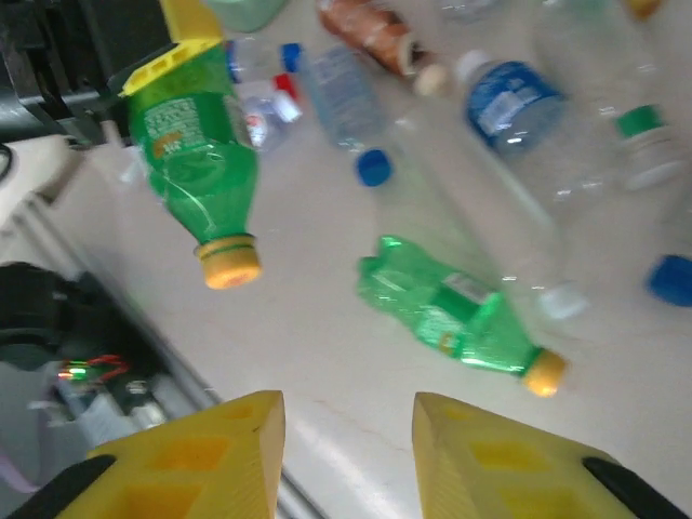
Before I pick it up, is the green bottle at (188, 129) wider than 0.1 m? Answer yes or no.
no
how long is the thing, the green bottle at (188, 129)
Measure in m.
The longest measurement of the green bottle at (188, 129) is around 0.116 m.
what is distance of the green bottle at (188, 129) to the camera
Measure in m.
As far as I can tell, the green bottle at (188, 129) is 0.215 m from the camera.
